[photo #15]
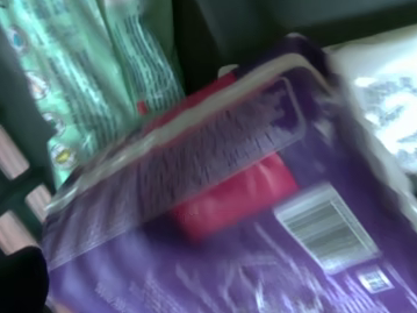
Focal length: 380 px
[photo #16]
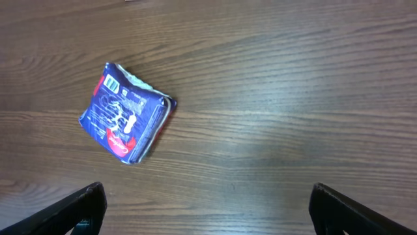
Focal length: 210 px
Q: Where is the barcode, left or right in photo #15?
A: Right.
